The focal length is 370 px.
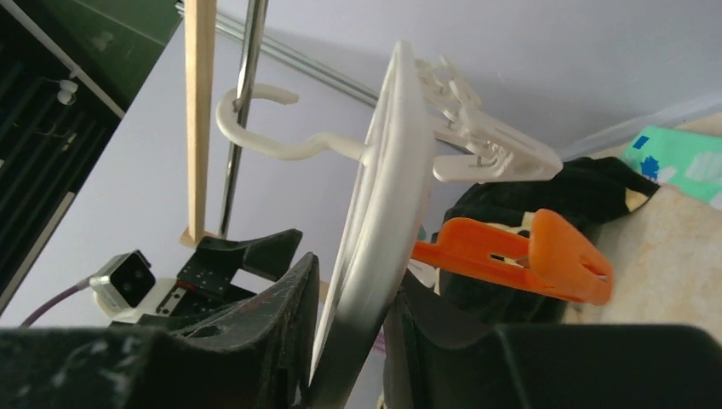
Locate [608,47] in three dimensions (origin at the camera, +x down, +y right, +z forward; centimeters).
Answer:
(-24.1, 37.4, 55.0)

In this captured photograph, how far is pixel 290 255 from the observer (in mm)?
376

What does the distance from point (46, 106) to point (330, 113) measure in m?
2.130

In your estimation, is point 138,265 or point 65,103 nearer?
point 138,265

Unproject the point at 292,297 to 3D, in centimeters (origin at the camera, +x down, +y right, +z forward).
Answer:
(2.3, -1.8, 9.4)

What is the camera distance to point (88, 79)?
84.60 inches

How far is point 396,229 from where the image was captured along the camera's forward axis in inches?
3.52

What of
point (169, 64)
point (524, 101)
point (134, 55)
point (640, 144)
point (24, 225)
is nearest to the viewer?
point (640, 144)

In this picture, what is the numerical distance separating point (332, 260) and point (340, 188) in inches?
6.69

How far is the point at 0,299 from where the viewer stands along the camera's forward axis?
83.17 inches

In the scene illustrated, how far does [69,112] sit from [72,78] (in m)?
0.327

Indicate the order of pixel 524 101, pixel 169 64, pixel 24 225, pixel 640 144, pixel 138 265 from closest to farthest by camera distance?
pixel 138 265, pixel 640 144, pixel 524 101, pixel 169 64, pixel 24 225

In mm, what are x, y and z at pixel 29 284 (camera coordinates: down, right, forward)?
(149, -643, 704)

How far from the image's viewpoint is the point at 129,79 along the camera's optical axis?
85.60 inches

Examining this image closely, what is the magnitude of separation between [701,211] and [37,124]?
9.432 ft

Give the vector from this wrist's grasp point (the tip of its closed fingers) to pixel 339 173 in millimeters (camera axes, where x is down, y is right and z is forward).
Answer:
(-101, -49, 737)

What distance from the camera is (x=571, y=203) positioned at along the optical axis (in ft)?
1.970

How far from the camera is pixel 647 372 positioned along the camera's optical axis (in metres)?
0.032

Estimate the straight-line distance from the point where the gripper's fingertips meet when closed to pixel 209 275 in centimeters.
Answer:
28.6

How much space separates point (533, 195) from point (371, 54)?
1.438 ft

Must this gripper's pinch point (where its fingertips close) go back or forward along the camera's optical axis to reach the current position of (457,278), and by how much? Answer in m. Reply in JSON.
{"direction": "forward", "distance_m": 0.503}

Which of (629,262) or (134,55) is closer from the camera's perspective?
(629,262)

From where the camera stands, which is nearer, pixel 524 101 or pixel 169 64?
pixel 524 101

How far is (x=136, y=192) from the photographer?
76.6 cm

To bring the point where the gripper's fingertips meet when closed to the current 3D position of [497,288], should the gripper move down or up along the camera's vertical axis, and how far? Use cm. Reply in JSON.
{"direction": "down", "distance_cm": 11.4}

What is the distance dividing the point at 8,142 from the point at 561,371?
9.081ft

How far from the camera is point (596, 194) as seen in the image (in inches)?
23.37
